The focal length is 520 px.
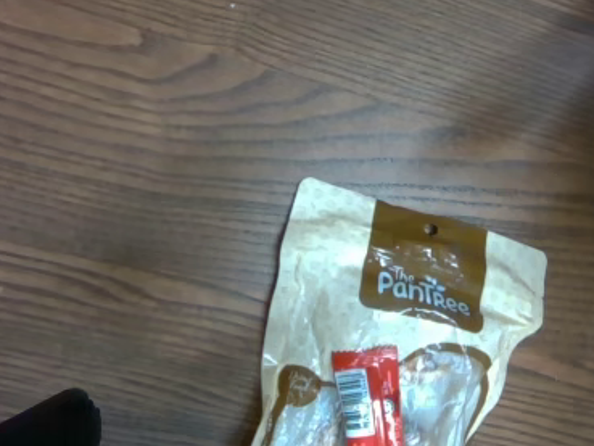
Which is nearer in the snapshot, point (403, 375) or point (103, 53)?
point (403, 375)

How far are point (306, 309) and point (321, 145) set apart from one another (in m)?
0.091

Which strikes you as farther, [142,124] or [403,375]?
[142,124]

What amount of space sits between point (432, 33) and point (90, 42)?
0.608 feet

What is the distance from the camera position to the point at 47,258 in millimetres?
277

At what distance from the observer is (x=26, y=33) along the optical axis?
11.11 inches

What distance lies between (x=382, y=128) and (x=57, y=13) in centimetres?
17.7

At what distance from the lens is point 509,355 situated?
283 millimetres

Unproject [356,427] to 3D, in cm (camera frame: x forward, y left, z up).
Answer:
(25.5, -3.0, -10.1)

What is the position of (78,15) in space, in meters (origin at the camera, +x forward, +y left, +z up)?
(0.285, 0.110, 0.106)

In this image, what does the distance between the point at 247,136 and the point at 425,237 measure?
11.1 cm

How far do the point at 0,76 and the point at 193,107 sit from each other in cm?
9.2

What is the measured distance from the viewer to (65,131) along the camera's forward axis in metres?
0.281

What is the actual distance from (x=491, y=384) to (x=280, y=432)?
11.8cm

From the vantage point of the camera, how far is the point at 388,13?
30.0 cm

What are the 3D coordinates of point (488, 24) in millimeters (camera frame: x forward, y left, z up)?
(305, -116, 120)

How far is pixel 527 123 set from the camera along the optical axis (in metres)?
0.304

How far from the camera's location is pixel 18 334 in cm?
27.4

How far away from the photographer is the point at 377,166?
0.294 m

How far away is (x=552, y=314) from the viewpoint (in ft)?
0.982
